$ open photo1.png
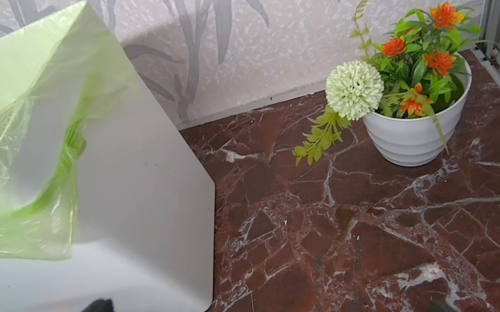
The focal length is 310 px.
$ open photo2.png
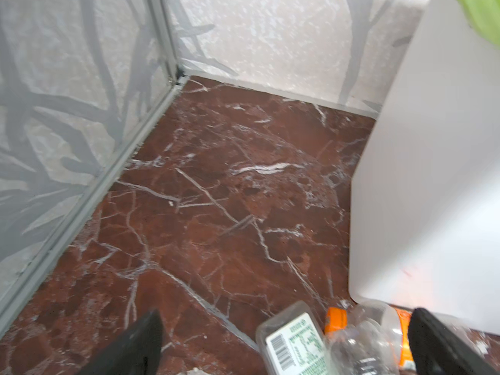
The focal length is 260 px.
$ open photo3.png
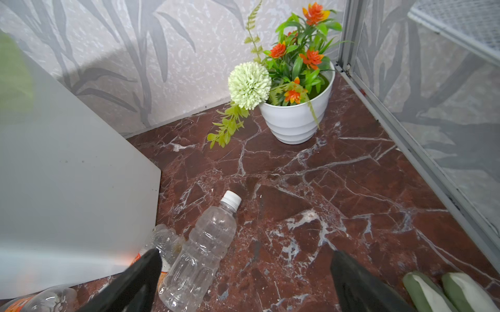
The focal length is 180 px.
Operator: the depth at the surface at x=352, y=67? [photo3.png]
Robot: It's 469 mm away.
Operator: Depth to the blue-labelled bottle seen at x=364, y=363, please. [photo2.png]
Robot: Depth: 208 mm.
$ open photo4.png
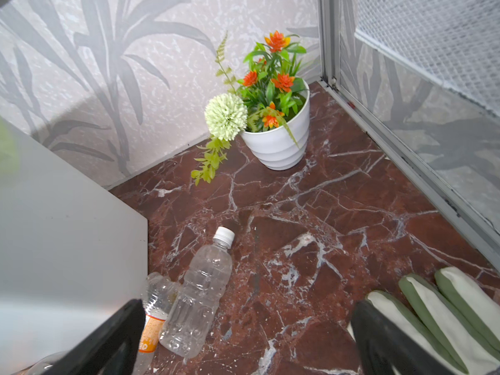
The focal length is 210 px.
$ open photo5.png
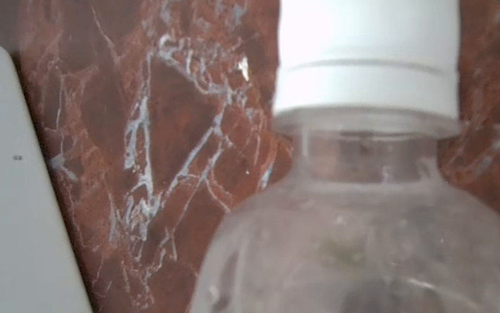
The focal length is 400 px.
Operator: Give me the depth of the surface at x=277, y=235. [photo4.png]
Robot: It's about 348 mm away.
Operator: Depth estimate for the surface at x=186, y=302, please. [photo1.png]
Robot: Maybe 390 mm.
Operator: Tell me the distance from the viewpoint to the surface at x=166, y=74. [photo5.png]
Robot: 164 mm, roughly.
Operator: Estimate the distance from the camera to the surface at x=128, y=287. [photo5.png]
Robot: The depth is 182 mm.
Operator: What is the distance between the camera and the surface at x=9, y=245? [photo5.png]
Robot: Close to 183 mm.
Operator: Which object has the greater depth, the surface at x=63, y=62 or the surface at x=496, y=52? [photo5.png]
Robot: The surface at x=63, y=62, I'd say.
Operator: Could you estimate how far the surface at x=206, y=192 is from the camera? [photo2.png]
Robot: It's about 416 mm away.
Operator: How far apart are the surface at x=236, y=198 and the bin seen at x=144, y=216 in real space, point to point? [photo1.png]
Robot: Straight line: 206 mm.
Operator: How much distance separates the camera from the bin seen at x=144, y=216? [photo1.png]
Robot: Roughly 326 mm from the viewpoint.
